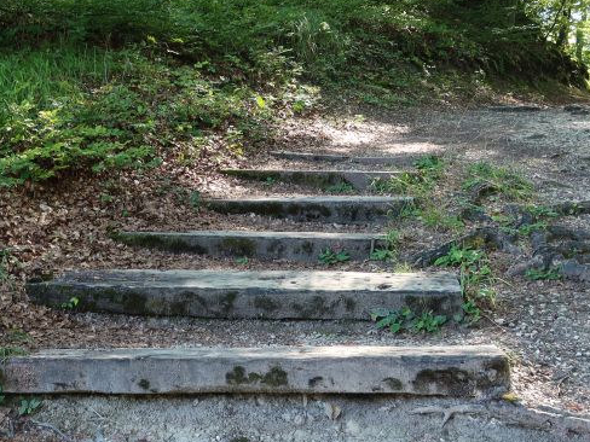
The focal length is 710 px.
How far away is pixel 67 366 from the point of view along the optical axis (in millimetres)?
3461

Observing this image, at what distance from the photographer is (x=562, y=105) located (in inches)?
530

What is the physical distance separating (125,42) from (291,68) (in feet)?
8.33

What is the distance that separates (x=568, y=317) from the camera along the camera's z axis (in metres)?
4.13

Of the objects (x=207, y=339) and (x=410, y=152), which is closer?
(x=207, y=339)

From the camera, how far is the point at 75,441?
3312mm

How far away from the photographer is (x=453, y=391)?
3.43m

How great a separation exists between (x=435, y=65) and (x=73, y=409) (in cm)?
1006

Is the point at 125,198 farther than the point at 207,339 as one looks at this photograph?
Yes

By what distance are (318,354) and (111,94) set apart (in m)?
3.60

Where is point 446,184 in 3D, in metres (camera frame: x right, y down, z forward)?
(1.19, -0.30, 5.88)

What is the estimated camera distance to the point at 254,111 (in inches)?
303

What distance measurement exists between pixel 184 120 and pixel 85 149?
1.45 metres

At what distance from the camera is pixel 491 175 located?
5.88 meters

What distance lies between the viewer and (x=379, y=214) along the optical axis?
561 centimetres

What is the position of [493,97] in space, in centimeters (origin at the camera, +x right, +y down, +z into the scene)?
(338, -216, 1272)

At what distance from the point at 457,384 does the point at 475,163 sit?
3.39m

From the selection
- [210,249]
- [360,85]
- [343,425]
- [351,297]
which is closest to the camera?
[343,425]

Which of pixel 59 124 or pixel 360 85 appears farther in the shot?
pixel 360 85

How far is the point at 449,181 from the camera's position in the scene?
19.5 feet

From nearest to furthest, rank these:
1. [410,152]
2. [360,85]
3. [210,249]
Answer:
[210,249]
[410,152]
[360,85]

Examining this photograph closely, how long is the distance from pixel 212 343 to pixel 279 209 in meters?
1.99

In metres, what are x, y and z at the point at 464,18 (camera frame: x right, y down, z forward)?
(3.20, -3.90, 13.94)
